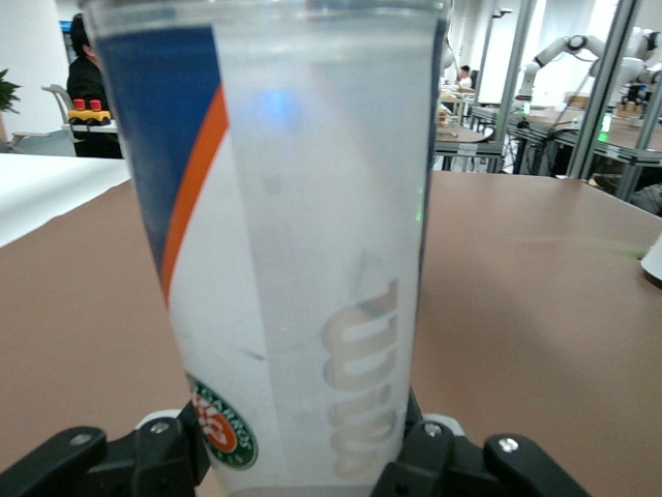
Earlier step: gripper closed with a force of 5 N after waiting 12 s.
<question>Determine whether the spot at (524,303) is located at a distance greater than 30 cm from the camera. Return a boolean.</question>
<answer>true</answer>
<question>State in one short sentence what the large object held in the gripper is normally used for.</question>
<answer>It is normally used for holding a drink.</answer>
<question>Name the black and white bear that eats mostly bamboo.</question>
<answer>Giant panda</answer>
<question>Is the spot at (221,185) in excess of 13 cm from the lens? Return a boolean.</question>
<answer>false</answer>
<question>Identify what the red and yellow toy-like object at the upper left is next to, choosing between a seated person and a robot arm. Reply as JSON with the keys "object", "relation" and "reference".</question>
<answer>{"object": "red and yellow toy-like object", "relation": "next to", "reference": "seated person"}</answer>
<question>Is the spot at (384,59) or is the spot at (254,384) the farther one from the camera?</question>
<answer>the spot at (254,384)</answer>
<question>delta depth the spot at (37,285) vs the can at (300,250)? Use cm.</question>
<answer>41.0 cm</answer>
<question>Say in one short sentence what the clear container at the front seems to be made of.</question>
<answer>It seems to be made of clear plastic.</answer>
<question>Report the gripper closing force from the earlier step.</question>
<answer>5 N</answer>
